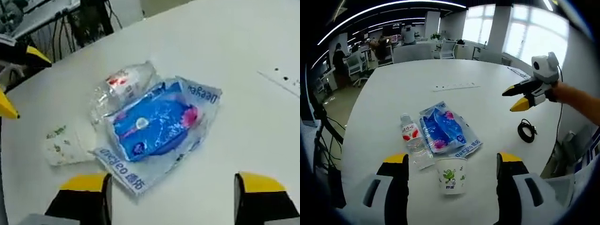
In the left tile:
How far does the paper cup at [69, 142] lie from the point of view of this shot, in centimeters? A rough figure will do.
27 centimeters
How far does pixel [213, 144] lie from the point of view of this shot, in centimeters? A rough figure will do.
29 centimeters
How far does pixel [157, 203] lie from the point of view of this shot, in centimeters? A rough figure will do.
25 centimeters
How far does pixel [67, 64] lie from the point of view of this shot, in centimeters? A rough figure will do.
55 centimeters
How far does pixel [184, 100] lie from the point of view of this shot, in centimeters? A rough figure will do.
31 centimeters
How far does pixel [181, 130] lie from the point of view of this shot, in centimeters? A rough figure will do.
30 centimeters
